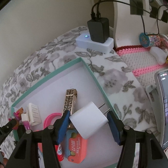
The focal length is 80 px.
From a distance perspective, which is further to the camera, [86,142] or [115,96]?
[115,96]

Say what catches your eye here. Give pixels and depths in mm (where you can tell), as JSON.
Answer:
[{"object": "stand", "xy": [156, 107]}, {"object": "white plug charger", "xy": [89, 120], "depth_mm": 93}, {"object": "black adapter", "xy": [97, 37], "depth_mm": 176}, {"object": "pink band", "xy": [50, 118]}, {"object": "pink crocheted mat", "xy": [138, 58], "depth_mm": 183}, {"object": "gold patterned bar", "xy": [70, 102], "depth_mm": 138}]

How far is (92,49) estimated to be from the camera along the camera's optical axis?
0.219 m

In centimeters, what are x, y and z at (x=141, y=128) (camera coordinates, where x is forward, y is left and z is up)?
(10.2, -10.6, -8.0)

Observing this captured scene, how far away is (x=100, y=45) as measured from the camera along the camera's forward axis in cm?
18.8

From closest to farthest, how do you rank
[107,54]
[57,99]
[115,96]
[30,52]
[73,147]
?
[73,147] → [115,96] → [57,99] → [107,54] → [30,52]

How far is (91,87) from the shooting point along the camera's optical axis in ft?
0.539

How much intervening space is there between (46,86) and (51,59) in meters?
0.107

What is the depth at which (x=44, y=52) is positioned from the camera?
0.297 m

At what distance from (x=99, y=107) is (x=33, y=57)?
0.364m

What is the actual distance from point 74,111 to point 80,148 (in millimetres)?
67

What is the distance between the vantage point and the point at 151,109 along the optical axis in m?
0.111

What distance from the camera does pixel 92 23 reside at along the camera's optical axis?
0.460 ft

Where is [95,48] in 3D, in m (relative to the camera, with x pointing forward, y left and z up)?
(0.208, -0.032, 0.102)

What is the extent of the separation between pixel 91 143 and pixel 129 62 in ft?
0.687

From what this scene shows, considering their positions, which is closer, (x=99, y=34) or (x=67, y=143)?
(x=67, y=143)

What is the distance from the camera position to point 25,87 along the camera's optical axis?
0.235 meters

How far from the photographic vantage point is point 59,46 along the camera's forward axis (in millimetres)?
281
